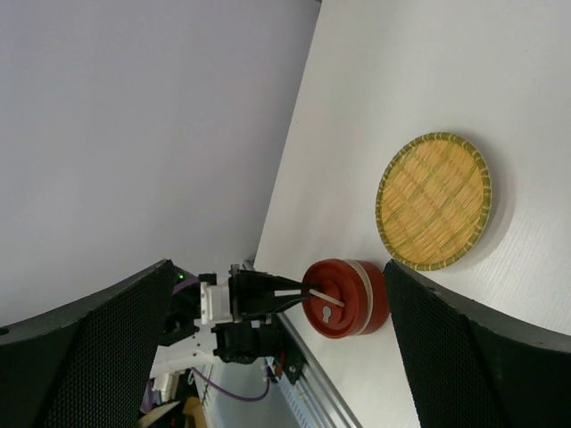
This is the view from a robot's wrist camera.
How much more forward travel do the fingers need to be level with the point at (332, 308)?
Answer:
14.7 cm more.
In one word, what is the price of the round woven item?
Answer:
Unknown
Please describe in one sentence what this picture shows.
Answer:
The picture shows a round woven yellow item and a red cylindrical object on a white surface, with a robotic arm reaching the red object and dark gripper parts in the foreground.
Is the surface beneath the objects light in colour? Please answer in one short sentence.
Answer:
Yes, the surface is light in colour.
